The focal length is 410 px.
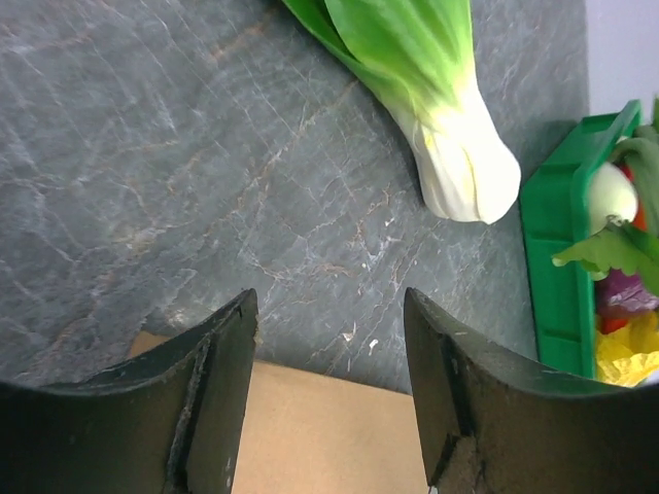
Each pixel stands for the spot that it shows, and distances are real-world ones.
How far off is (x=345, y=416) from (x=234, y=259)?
0.102 m

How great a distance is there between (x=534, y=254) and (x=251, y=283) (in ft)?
1.069

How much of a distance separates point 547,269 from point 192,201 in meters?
0.365

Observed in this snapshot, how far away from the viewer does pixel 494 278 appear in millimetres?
370

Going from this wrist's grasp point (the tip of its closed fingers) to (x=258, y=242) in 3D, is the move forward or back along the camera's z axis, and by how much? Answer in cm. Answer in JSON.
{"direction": "forward", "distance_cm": 3.6}

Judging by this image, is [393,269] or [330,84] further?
[393,269]

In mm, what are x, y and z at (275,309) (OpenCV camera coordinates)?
(-29, 30, 195)

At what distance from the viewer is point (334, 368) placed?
22.8cm

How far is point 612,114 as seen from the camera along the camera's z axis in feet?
1.498

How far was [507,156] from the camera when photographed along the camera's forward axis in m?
0.236

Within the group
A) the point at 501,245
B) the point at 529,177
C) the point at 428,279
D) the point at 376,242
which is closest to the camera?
the point at 376,242

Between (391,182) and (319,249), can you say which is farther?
(391,182)

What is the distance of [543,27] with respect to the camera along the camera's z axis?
399 mm

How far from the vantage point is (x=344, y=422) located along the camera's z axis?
0.692ft

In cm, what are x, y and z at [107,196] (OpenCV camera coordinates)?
(-7.9, -1.8, 13.9)

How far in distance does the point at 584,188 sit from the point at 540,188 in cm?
4.1

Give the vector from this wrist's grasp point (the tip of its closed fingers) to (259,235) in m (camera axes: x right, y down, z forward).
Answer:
(-0.032, -0.025, 0.036)

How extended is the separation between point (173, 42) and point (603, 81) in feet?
1.972

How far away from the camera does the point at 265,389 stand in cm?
17.6

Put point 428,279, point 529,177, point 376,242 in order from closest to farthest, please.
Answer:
1. point 376,242
2. point 428,279
3. point 529,177

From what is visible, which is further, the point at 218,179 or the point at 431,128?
the point at 431,128

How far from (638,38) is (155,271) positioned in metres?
0.630

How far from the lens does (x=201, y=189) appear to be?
16.3 cm

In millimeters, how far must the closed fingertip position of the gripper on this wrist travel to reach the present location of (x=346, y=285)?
80

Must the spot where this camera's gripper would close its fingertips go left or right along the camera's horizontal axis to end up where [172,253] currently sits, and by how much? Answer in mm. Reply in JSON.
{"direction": "left", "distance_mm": 61}

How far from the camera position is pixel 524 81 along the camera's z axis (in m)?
0.380

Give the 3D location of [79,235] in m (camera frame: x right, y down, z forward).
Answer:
(-0.086, -0.004, 0.134)
